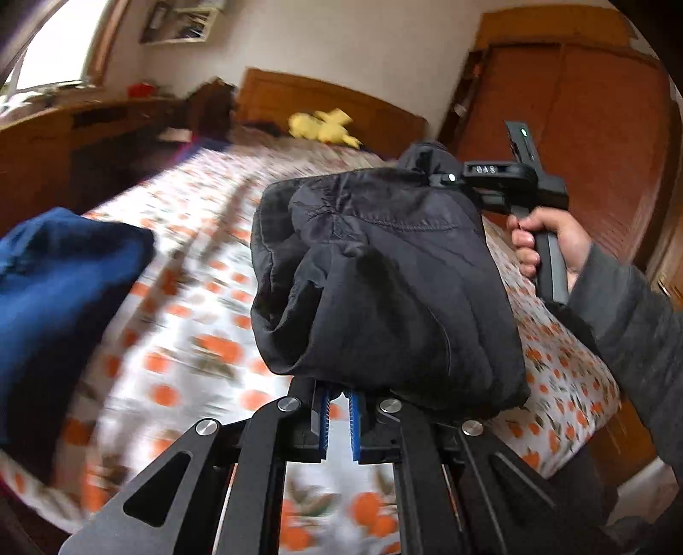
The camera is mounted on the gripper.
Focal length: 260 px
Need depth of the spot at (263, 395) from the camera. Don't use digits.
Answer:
Eight inches
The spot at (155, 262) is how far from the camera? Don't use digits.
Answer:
Eleven inches
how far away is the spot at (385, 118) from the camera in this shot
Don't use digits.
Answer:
Sixty-nine inches
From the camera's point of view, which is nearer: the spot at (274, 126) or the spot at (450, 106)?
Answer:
The spot at (274, 126)
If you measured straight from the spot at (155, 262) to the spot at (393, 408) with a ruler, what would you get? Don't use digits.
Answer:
Thirteen inches
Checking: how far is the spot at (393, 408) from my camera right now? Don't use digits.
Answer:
Three inches
